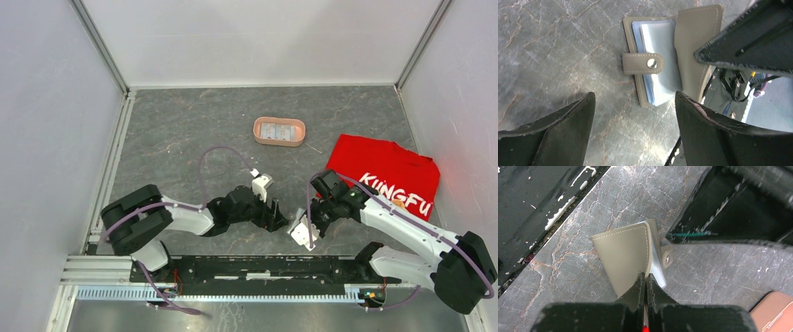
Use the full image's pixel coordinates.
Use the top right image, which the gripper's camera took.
Hey, is the holder @ x=663, y=44 within 3.5 cm of your fingertips right now? (yes/no)
Answer: no
How far forward must the end effector still travel before its fingertips draw even with the strap @ x=636, y=63, in cm? Roughly is fine.
Answer: about 3 cm
